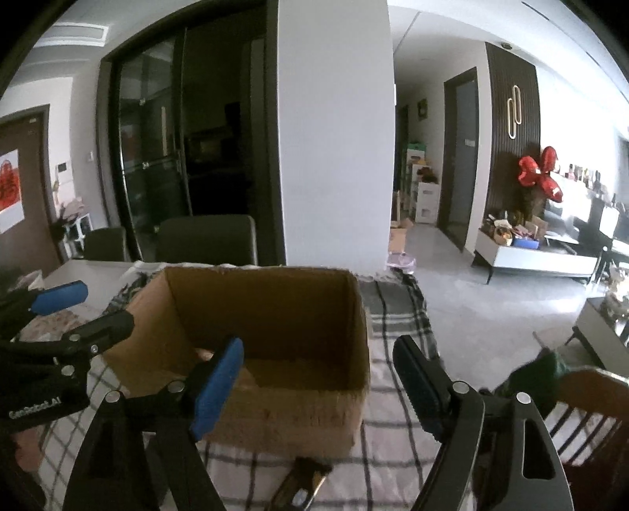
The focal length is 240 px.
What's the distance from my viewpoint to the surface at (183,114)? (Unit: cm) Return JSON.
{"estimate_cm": 115.5}
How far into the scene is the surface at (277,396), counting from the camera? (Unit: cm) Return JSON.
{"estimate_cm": 12.4}
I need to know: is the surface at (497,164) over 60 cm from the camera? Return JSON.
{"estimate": true}
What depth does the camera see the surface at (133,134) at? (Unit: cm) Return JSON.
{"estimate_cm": 118.9}
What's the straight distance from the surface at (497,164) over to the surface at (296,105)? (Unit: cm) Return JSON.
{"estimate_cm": 183.7}
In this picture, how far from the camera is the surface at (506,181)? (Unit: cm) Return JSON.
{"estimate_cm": 164.9}
